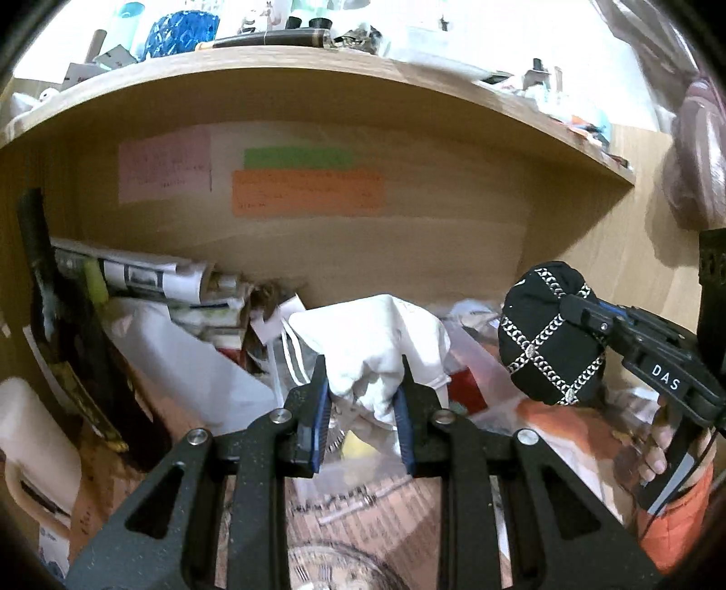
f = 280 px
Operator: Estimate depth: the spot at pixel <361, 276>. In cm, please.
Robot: 42.9 centimetres.
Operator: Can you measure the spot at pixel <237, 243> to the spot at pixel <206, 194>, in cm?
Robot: 8.3 centimetres.
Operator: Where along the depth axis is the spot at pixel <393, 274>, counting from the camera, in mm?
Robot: 445 millimetres.
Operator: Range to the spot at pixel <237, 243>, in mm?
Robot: 350 millimetres.
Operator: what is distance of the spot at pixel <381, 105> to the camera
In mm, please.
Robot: 204 millimetres.
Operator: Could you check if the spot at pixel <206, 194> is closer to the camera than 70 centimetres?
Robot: Yes.
